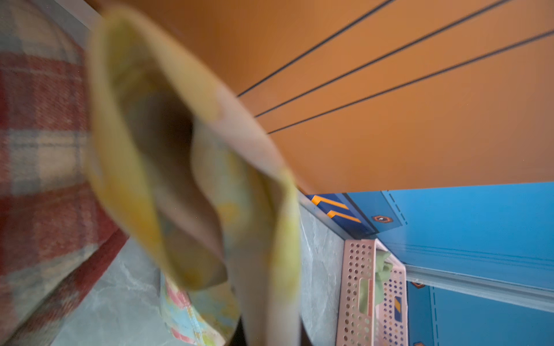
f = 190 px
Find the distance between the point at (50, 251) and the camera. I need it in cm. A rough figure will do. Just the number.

12

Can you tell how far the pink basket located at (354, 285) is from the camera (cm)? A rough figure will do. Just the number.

47

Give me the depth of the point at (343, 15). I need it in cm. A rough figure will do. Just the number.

15

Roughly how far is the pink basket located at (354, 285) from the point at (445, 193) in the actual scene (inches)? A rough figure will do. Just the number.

11

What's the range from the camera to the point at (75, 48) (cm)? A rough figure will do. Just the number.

15

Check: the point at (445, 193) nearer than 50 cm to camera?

yes

